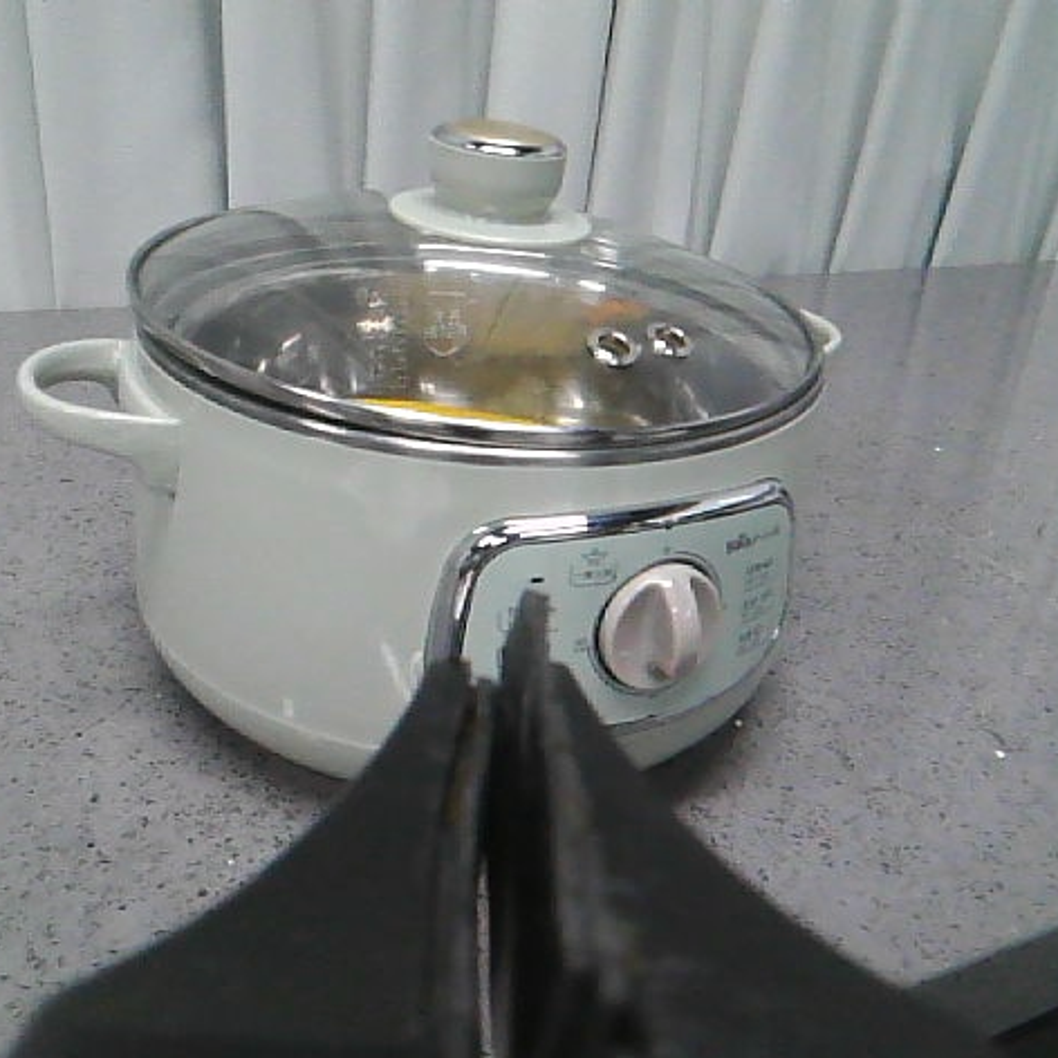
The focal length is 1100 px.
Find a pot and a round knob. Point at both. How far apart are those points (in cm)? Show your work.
Pot: pixel (402, 413), depth ~ 29.0 cm
Round knob: pixel (660, 622), depth ~ 30.6 cm
Offset across the image ~ 9.1 cm
Depth offset = 30.6 - 29.0 = 1.6 cm
Straight-line distance = sqrt(offset across the image**2 + depth offset**2) = sqrt(9.1**2 + 1.6**2) = 9.2 cm
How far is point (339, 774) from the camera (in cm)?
34.4
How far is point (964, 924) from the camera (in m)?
0.336
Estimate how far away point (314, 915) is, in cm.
6.8
